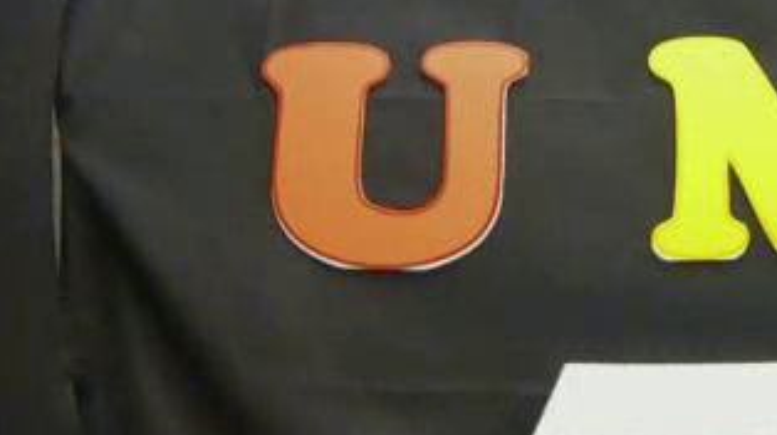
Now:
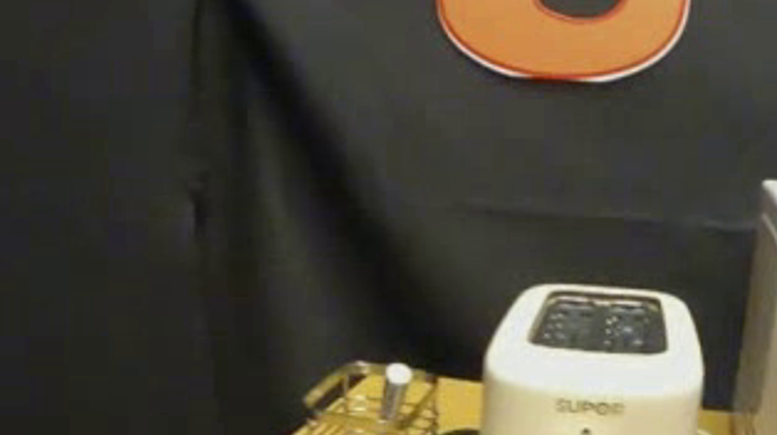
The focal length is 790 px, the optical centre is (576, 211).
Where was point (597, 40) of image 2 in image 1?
[419, 231]
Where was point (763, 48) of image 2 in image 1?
[578, 222]
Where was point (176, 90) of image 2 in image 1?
[50, 283]
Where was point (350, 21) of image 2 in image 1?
[195, 215]
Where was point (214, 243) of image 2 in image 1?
[97, 418]
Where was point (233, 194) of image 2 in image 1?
[110, 373]
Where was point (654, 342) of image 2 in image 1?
out of view
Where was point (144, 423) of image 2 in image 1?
out of view
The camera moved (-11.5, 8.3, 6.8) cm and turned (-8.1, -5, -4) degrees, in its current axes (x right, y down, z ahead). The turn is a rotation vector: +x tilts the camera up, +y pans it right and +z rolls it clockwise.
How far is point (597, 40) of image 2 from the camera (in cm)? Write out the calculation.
In image 1: (419, 231)
Lens distortion: too large to triangulate
Estimated depth ≈ 77.3 cm
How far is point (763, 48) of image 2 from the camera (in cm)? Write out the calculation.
In image 1: (578, 222)
Lens distortion: too large to triangulate
Estimated depth ≈ 77.2 cm
